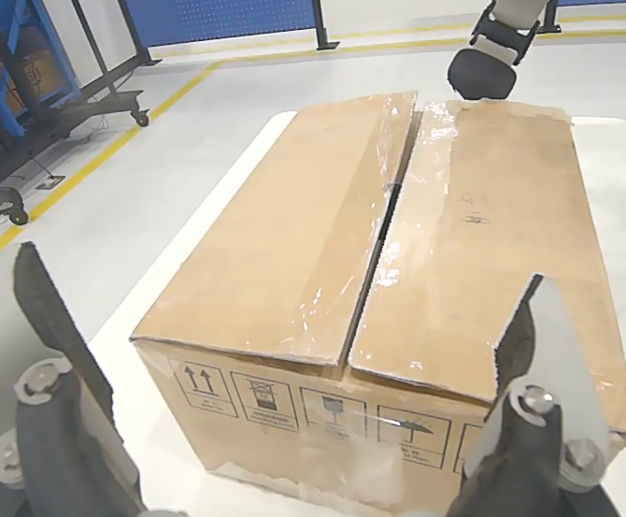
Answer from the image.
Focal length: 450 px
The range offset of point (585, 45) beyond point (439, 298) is 2.33 m.
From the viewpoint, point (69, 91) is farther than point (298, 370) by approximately 2.64 m.
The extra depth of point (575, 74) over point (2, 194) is 0.43 m.
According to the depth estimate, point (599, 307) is 0.22 m from the camera.
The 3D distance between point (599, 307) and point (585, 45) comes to 3.03 m.
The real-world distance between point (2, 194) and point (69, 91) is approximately 1.32 m.
